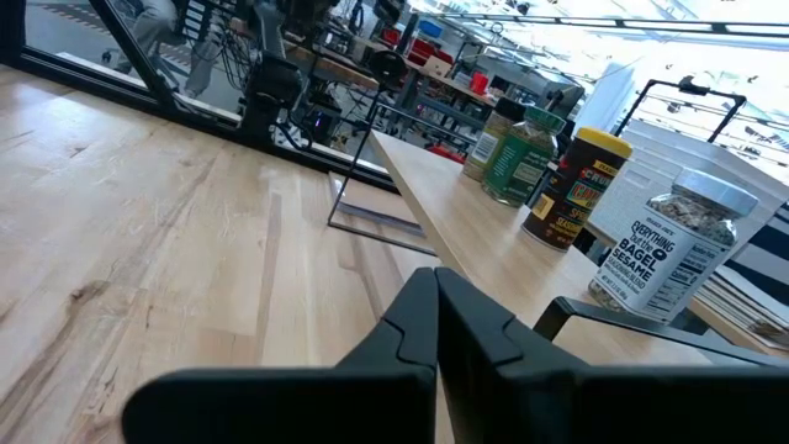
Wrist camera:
To crop this photo so the green jar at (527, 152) stays in but the white lid at (713, 189) is cut off, which side should I trim from, left or right? -> Right.
As a shutter curtain closes across the frame starting from the left, which is hidden last, the white lid at (713, 189) or the green jar? -> The white lid.
Suppose you list the objects from nearest to farthest relative to the camera. Is the green jar listed earlier than the white lid at (713, 189)? -> No.
If the lens is focused on the white lid at (713, 189), should I tell the photographer to turn the focus farther or nearer to sharpen the green jar? -> Farther.
After flipping this image so top swaps with bottom, is the yellow lid at (600, 139) on the right or left? -> Right.
